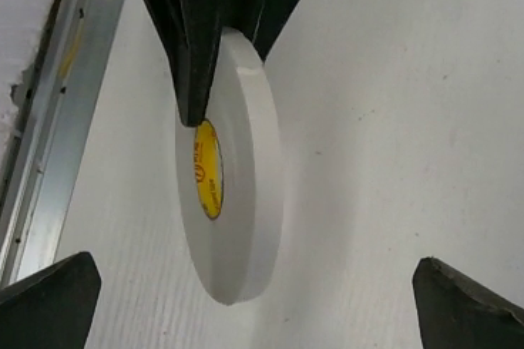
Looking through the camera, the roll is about 20.1 cm away.
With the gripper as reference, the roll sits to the left.
